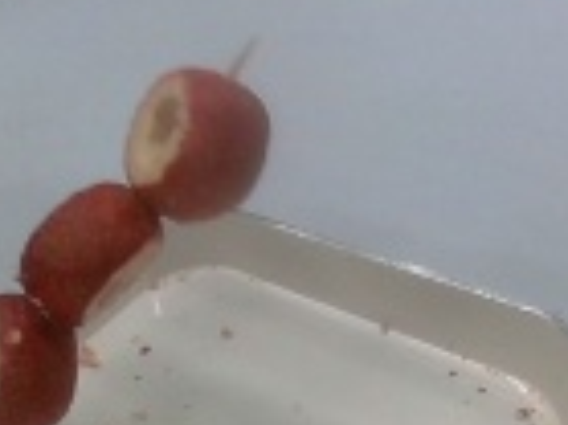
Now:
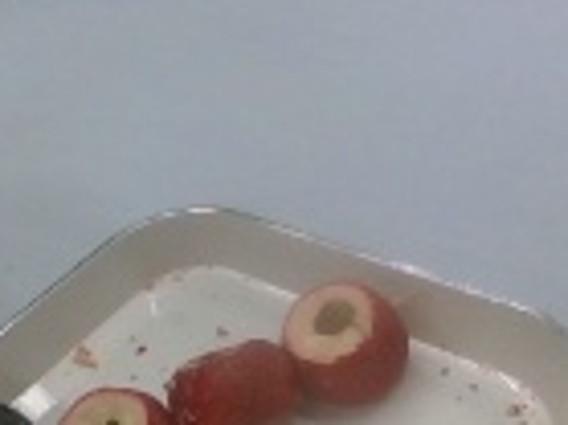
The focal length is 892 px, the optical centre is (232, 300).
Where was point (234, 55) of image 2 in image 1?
[238, 55]
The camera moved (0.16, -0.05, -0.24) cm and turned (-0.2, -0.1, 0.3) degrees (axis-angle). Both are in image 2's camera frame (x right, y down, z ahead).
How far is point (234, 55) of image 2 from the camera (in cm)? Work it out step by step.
In image 1: (238, 55)
Lens distortion: small
Corrected for the turn = (238, 55) rotated by (0.2, 0.1, -0.3) degrees = (238, 52)
Shift in x = 238 - 234 = 4 px, too small to triangulate
Depth ~ 39.0 cm
